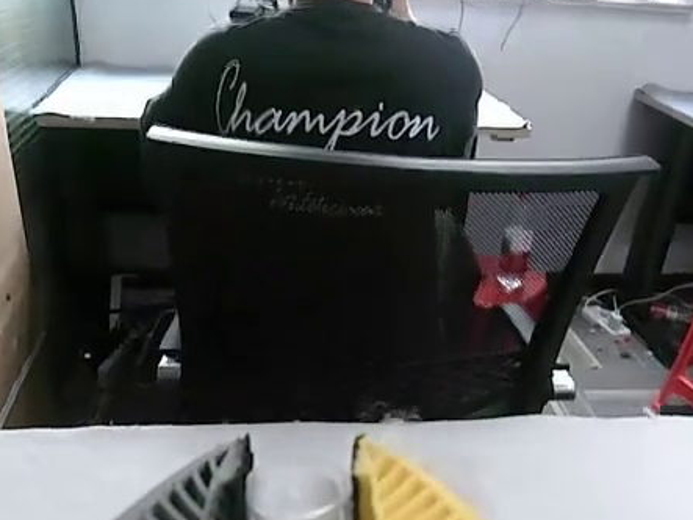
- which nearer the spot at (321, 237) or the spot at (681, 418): spot at (681, 418)
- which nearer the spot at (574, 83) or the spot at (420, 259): spot at (420, 259)
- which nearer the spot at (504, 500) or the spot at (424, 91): spot at (504, 500)
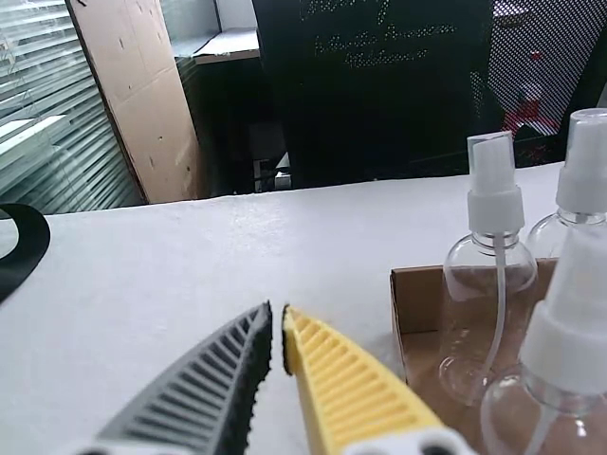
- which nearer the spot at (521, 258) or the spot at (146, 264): spot at (521, 258)
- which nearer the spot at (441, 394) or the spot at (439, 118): spot at (441, 394)
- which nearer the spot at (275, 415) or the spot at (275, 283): spot at (275, 415)
